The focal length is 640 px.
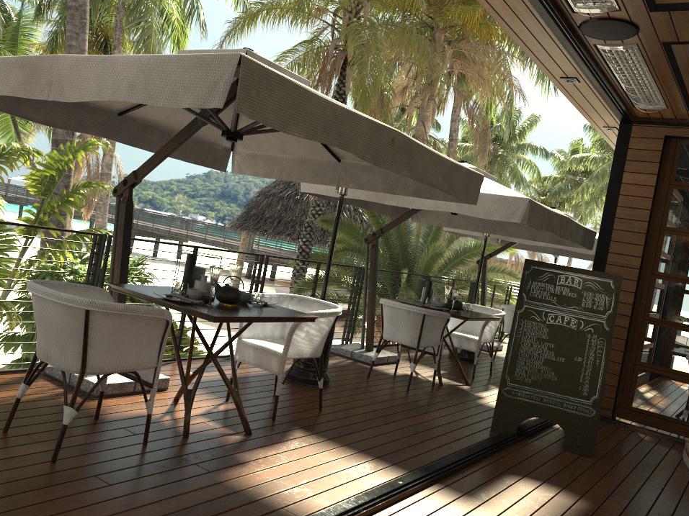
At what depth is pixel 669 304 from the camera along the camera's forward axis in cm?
616

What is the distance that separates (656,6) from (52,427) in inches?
166

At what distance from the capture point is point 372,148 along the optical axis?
123 inches

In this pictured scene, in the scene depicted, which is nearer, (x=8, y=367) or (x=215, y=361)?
(x=215, y=361)

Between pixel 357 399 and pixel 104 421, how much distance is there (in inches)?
85.1

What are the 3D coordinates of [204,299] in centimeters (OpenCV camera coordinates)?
(-82, 24, 374)

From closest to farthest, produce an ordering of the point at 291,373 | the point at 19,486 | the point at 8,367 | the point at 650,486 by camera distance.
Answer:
1. the point at 19,486
2. the point at 650,486
3. the point at 291,373
4. the point at 8,367

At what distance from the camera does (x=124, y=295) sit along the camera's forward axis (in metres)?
4.45

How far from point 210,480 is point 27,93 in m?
2.08

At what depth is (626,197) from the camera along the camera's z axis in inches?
248

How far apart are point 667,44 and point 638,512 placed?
3.03 m

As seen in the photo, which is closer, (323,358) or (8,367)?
(323,358)

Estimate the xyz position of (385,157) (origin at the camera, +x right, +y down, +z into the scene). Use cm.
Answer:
(21, -51, 324)

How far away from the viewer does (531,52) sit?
495 cm

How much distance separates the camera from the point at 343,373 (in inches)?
244

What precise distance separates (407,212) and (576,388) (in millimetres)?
2837

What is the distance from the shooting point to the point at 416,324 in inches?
233

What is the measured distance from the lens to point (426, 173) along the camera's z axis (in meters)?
3.62

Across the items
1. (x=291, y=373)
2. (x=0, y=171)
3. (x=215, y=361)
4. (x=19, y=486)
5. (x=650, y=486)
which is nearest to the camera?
(x=19, y=486)

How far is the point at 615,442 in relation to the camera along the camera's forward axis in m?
5.42

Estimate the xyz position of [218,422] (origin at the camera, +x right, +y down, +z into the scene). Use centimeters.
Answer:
(-79, 103, 402)

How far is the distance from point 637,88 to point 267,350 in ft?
12.7

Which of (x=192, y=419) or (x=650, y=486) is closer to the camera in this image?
(x=192, y=419)
